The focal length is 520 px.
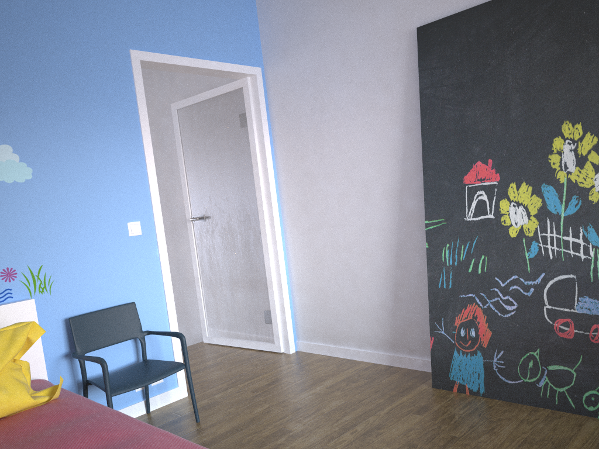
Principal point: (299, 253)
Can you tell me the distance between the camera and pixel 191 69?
11.2 feet

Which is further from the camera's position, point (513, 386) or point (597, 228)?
point (513, 386)

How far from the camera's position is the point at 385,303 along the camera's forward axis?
3350mm

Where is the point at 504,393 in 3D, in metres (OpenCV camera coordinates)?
(1.05, 0.72, 2.64)

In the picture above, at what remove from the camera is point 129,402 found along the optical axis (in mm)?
2997

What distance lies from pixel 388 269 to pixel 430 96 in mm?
1076

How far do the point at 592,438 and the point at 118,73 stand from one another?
3019mm

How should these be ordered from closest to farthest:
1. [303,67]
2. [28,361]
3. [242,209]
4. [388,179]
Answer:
[28,361], [388,179], [303,67], [242,209]

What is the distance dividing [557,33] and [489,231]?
0.97 meters

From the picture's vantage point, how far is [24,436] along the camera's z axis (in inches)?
68.1

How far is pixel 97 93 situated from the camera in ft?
9.49

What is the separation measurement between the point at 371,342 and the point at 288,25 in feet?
7.36

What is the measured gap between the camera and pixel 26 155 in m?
2.62

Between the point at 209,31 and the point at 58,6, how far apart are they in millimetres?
984

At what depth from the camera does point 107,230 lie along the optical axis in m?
2.92

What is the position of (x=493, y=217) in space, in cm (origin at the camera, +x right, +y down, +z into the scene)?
(99, -18, 263)

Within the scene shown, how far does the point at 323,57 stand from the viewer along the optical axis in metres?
3.40

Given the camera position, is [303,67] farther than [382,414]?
Yes

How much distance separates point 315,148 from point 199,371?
5.89 ft

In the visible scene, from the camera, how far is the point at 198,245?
442 cm

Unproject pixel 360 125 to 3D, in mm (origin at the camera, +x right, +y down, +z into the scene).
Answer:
(387, -804, 3279)

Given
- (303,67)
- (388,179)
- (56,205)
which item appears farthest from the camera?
(303,67)
